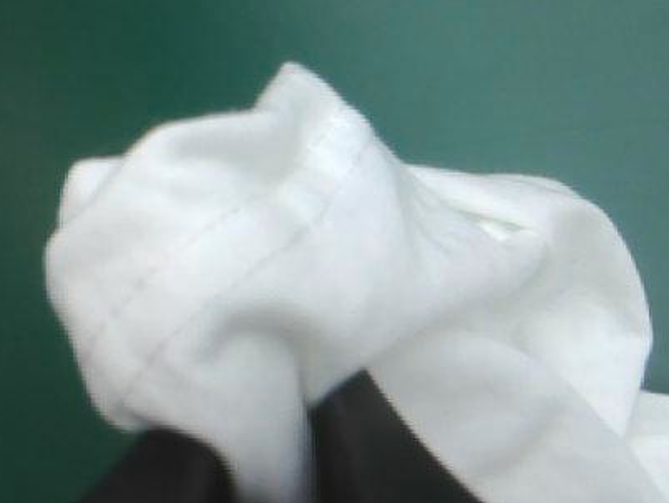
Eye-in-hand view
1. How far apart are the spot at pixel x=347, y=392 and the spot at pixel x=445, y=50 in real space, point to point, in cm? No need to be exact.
17 centimeters
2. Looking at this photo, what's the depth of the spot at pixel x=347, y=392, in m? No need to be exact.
0.10 meters
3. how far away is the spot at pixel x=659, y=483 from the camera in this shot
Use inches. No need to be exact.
9 inches
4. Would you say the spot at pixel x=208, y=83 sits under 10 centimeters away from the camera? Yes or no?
no
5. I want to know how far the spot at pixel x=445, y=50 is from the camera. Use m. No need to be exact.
0.25 meters
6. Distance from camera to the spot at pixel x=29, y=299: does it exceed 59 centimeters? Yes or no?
no
